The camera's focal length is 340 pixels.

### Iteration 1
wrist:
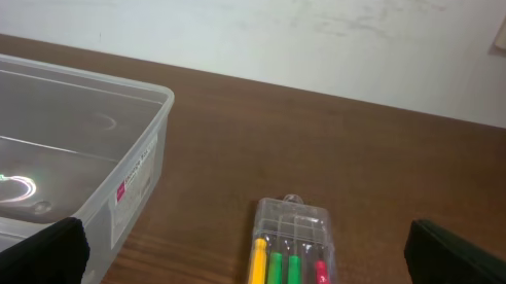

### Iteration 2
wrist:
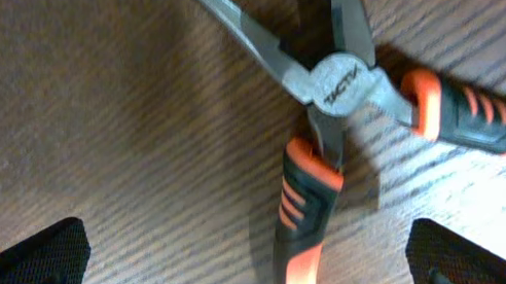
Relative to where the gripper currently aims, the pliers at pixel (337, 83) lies 2.4 centimeters right and 4.2 centimeters up.
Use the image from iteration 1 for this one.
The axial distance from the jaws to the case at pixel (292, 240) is 15.8 centimeters.
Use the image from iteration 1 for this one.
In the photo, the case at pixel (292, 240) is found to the right of the gripper.
